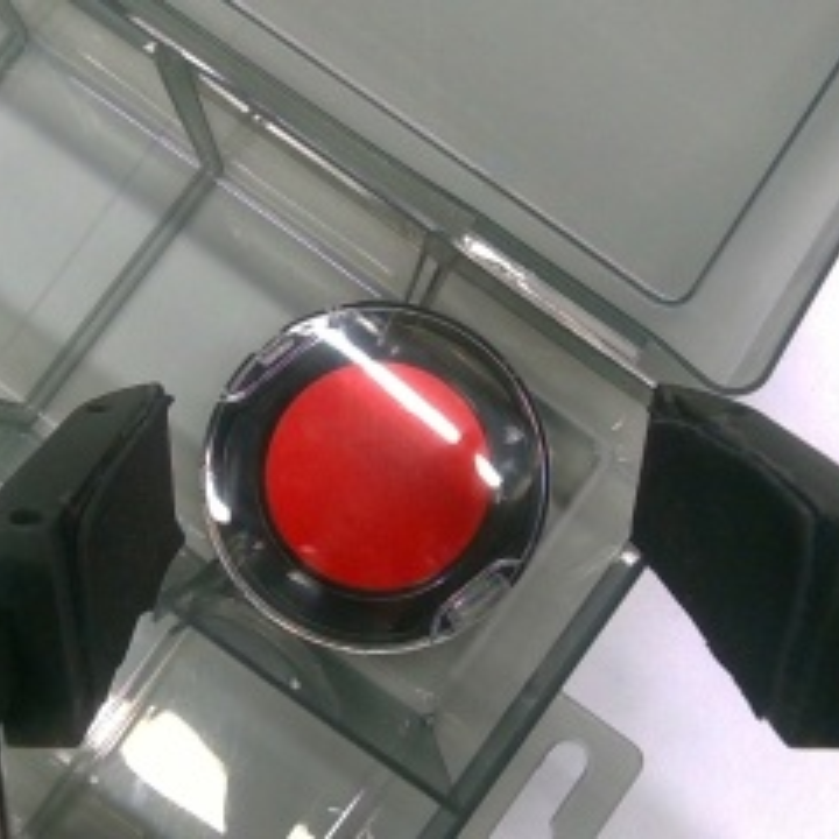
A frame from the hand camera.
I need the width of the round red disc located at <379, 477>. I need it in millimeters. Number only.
40
